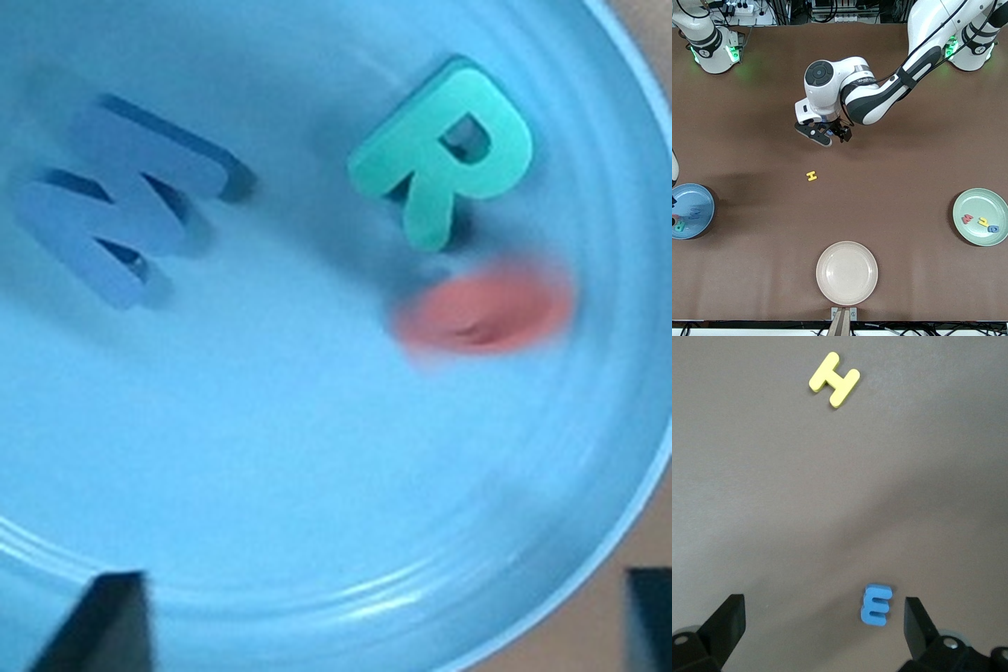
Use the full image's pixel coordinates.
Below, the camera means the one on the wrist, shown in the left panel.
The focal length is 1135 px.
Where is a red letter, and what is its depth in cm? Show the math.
Position in the image: (489, 310)
Opposite edges: (404, 308), (573, 308)
Size in the image = 573 - 404 = 169 px
Actual size ≈ 3.5 cm
Distance from the camera = focal length × actual size / size in the image = 1135 × 3.5 / 169 = 23.5 cm
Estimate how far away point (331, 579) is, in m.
0.257
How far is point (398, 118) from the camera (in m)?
0.216
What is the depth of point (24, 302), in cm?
23.2
